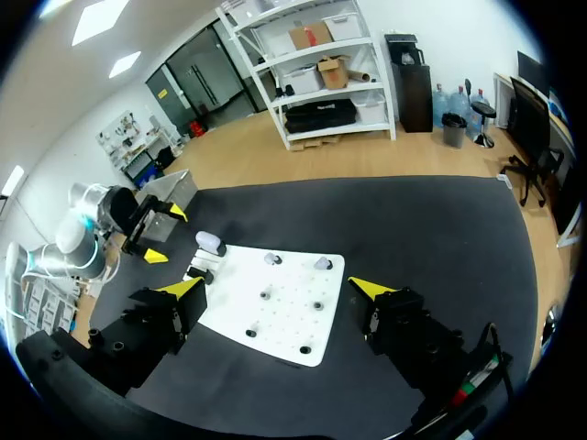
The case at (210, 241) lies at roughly 333 mm from the camera.
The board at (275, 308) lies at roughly 251 mm from the camera.
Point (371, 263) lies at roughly 247 mm from the camera.
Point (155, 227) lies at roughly 449 mm from the camera.
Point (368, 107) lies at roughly 1457 mm from the camera.
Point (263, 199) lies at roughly 434 mm from the camera.
